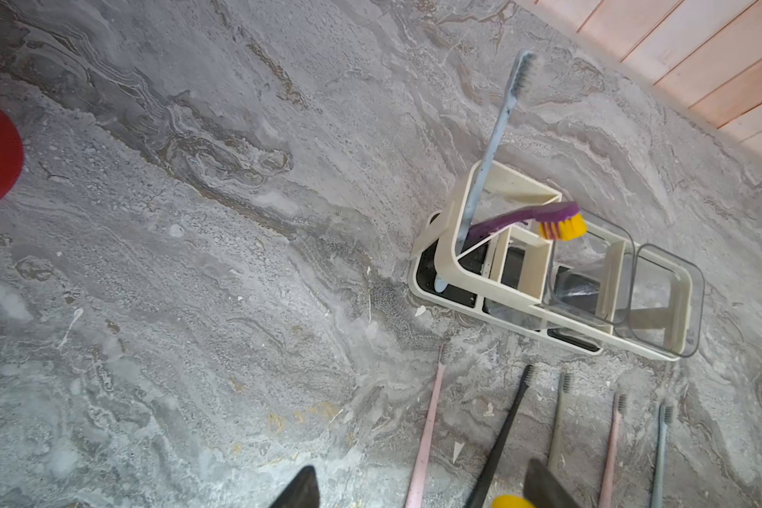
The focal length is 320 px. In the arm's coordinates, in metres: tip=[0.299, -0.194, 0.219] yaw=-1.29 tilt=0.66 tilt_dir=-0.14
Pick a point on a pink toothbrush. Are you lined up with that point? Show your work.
Pink toothbrush: pixel (415, 492)
Spot straight below the gripper: (353, 382)
Gap right in the picture ≈ 0.057 m
Gap up in the picture ≈ -0.091 m
Picture right, in the arm's axes = (cos(yaw), sin(yaw)) = (cos(-1.29), sin(-1.29)) = (0.277, -0.961)
Picture up, in the arm's axes = (-sin(yaw), cos(yaw)) = (0.961, 0.277)
Move = gap right * picture right + gap up * picture up = 0.057 * (0.277, -0.961) + (-0.091) * (0.961, 0.277) = (-0.072, -0.080) m
New position = tip + move = (0.299, -0.194) + (-0.072, -0.080) = (0.227, -0.274) m
Distance to move = sqrt((-0.072)^2 + (-0.080)^2) = 0.108 m
Lined up (within 0.02 m)? 0.108 >= 0.02, so no
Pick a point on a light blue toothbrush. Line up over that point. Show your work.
Light blue toothbrush: pixel (666, 410)
Spot straight below the gripper: (353, 382)
Gap right in the picture ≈ 0.363 m
Gap up in the picture ≈ -0.043 m
Picture right, in the arm's axes = (cos(yaw), sin(yaw)) = (cos(-1.29), sin(-1.29)) = (0.277, -0.961)
Picture up, in the arm's axes = (-sin(yaw), cos(yaw)) = (0.961, 0.277)
Move = gap right * picture right + gap up * picture up = 0.363 * (0.277, -0.961) + (-0.043) * (0.961, 0.277) = (0.059, -0.361) m
New position = tip + move = (0.299, -0.194) + (0.059, -0.361) = (0.358, -0.555) m
Distance to move = sqrt(0.059^2 + (-0.361)^2) = 0.366 m
Lined up before the move (within 0.02 m)? 0.366 >= 0.02, so no
